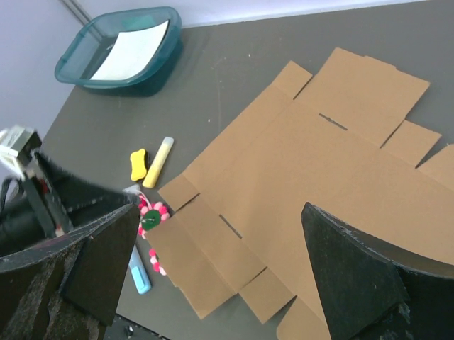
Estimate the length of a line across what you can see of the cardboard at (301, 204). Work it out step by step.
Physical size ~ 46.8 cm
Endpoints: (173, 281), (428, 129)
Size in pixels = sqrt((428 - 173)**2 + (281 - 129)**2) = 297 px
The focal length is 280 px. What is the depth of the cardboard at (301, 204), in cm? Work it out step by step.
Distance from the camera = focal length * physical size / size in pixels = 280 * 46.8 / 297 = 44.1 cm
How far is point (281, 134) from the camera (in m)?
0.512
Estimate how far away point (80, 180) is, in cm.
30.4
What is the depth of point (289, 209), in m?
0.447
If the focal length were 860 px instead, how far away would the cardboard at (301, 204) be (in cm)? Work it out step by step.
Distance from the camera = focal length * physical size / size in pixels = 860 * 46.8 / 297 = 135.5 cm
